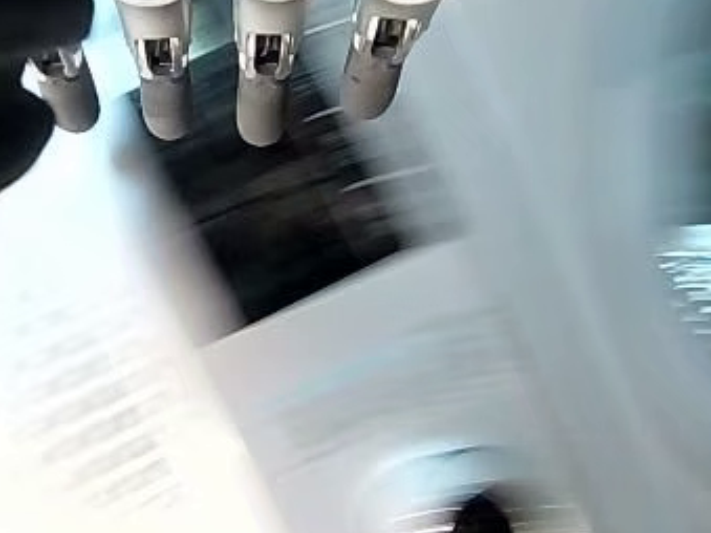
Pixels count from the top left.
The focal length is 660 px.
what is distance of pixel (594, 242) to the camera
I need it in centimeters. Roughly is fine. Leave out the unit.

32

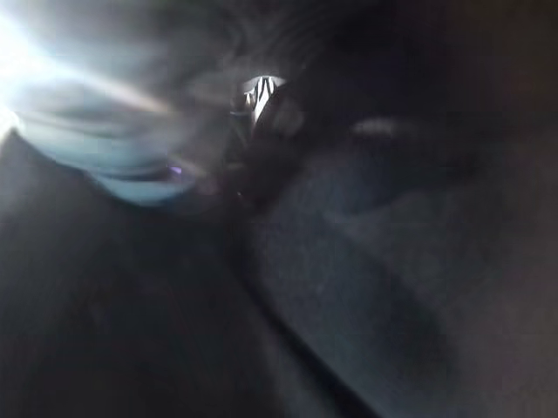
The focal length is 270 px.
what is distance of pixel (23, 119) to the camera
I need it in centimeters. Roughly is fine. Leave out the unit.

5

